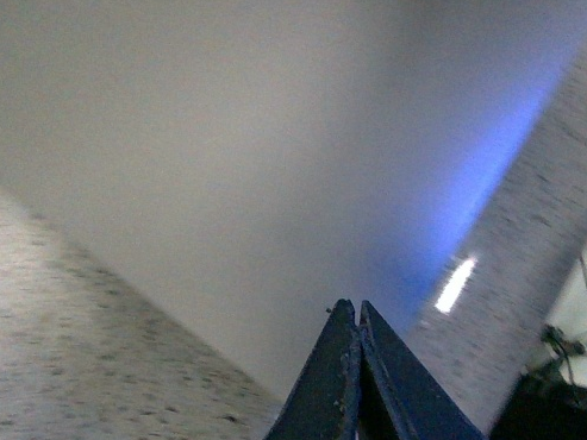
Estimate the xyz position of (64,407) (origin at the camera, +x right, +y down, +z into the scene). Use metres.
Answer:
(-0.086, 0.071, 0.178)

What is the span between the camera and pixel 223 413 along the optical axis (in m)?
0.18

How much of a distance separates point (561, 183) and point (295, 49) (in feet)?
0.45

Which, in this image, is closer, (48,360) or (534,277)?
(48,360)

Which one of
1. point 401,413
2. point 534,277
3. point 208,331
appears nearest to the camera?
point 401,413

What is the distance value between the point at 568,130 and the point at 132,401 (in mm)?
227

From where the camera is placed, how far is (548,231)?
212 millimetres

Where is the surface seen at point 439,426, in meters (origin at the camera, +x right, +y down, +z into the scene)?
(0.020, 0.028, 0.064)

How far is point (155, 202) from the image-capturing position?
7.14 inches

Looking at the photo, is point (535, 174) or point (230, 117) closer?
point (230, 117)

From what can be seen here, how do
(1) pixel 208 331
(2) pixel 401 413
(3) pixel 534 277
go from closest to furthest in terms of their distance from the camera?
(2) pixel 401 413 → (1) pixel 208 331 → (3) pixel 534 277

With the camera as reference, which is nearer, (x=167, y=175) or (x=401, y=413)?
(x=401, y=413)

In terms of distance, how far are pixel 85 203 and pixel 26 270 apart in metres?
0.04

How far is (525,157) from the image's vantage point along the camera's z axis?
0.712ft

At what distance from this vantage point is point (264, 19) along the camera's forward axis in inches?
7.70

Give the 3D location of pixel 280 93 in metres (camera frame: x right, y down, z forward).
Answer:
(-0.005, -0.050, 0.188)

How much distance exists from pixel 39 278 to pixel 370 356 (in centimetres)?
15.6

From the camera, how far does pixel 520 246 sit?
208 mm

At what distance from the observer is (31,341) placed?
18.2cm

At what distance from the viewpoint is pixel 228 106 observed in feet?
0.61

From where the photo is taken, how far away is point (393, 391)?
71 mm

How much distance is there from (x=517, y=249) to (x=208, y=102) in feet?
0.48
